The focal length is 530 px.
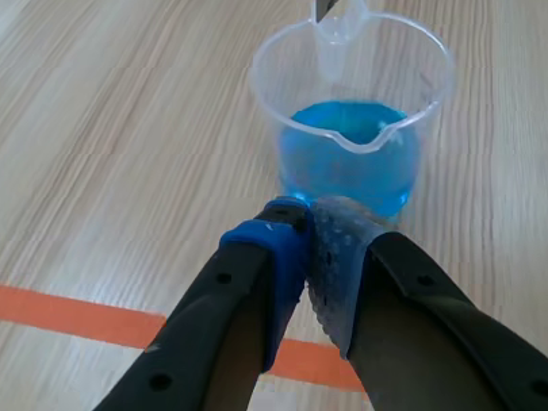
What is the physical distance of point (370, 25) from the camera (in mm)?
282

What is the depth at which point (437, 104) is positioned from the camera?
23.3 centimetres

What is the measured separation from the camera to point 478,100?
0.358 m

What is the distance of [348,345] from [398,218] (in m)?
0.203

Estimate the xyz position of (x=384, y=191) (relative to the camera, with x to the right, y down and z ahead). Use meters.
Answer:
(0.054, -0.007, 0.265)

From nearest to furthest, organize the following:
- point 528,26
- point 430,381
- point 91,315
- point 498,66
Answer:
point 430,381 → point 91,315 → point 498,66 → point 528,26

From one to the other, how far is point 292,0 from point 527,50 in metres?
0.190

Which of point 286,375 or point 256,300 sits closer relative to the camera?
point 256,300

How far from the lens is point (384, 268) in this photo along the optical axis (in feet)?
0.294

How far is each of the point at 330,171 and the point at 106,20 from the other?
0.314 meters

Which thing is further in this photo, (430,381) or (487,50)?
(487,50)

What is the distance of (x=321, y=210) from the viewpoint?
0.115 m

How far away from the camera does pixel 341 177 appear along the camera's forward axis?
252mm

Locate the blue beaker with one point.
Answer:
(355, 119)

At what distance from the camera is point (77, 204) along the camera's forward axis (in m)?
0.332

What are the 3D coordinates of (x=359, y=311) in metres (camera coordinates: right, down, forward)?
(0.016, 0.020, 0.101)

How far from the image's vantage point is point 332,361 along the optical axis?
250mm
